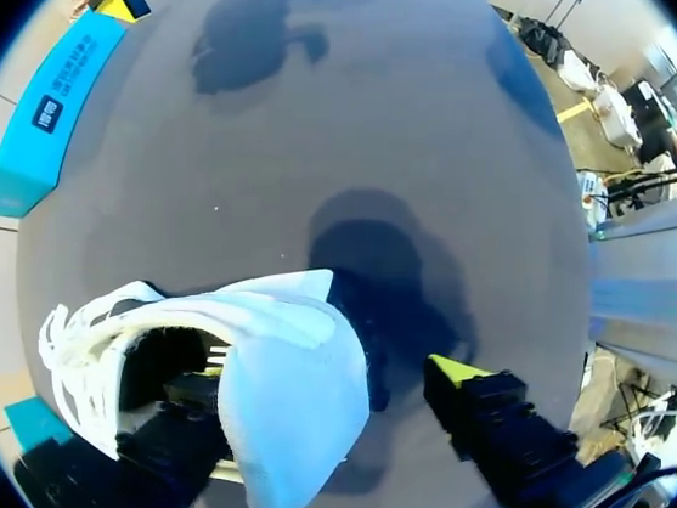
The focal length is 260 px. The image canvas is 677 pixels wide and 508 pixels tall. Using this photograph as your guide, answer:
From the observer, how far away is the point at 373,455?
5.70 inches

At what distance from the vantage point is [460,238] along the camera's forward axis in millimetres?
154

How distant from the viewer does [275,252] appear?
0.528 feet

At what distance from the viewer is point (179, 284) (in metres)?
0.16

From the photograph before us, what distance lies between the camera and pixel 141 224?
171 mm

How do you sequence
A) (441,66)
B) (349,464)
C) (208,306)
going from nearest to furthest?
(208,306) < (349,464) < (441,66)

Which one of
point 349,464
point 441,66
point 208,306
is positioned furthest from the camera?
point 441,66

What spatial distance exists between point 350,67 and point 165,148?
17.2 cm

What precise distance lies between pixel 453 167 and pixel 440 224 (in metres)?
0.04

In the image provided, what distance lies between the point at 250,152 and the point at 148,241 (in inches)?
4.36

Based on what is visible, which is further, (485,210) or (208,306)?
(485,210)

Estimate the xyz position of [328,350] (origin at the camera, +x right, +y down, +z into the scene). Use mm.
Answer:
(-3, 30, 75)

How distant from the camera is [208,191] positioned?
0.17m

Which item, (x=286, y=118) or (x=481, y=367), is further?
(x=286, y=118)

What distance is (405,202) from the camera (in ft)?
0.52

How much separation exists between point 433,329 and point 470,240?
0.210ft

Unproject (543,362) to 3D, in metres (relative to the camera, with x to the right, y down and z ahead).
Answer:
(0.162, 0.085, 0.141)

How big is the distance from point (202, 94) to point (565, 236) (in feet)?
1.11

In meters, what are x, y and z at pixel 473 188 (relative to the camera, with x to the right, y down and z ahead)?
(0.093, -0.046, 0.156)

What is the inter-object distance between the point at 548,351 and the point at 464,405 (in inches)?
5.98

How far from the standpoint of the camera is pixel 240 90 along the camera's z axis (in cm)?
17.5

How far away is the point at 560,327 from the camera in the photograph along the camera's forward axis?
14.2 centimetres

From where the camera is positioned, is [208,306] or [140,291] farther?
[140,291]
